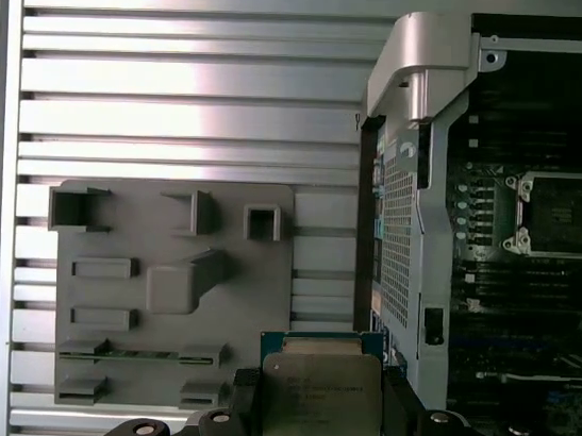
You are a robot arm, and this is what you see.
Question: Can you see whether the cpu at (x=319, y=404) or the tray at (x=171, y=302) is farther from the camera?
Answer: the tray

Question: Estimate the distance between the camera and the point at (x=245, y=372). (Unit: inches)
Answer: 5.8 inches

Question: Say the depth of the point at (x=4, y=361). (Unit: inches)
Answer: 15.8 inches

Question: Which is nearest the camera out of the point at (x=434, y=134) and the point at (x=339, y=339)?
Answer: the point at (x=339, y=339)

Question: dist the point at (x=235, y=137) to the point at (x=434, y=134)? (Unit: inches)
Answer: 8.2 inches

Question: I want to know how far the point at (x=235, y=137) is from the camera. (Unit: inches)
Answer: 15.6 inches

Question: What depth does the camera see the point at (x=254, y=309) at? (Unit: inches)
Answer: 15.3 inches

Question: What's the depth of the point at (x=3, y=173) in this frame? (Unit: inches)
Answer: 15.8 inches

